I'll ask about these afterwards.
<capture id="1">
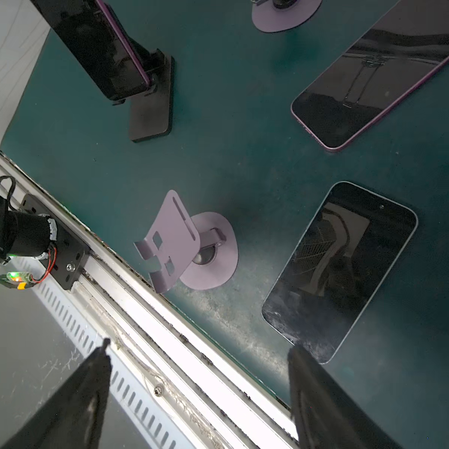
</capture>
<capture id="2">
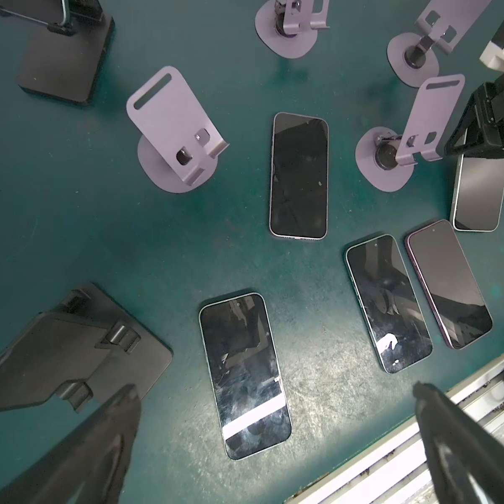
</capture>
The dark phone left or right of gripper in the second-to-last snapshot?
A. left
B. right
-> A
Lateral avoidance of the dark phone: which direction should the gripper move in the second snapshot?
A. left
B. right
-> A
